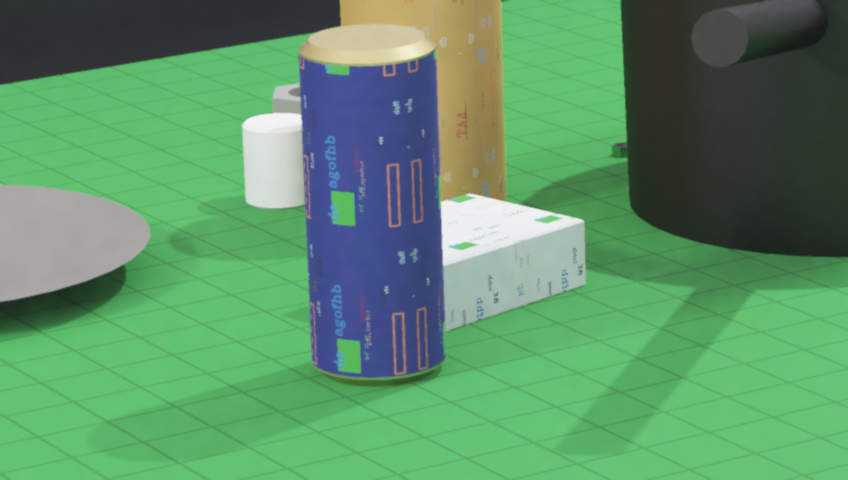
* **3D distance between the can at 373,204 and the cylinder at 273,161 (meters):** 0.3
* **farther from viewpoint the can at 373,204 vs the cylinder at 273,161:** cylinder
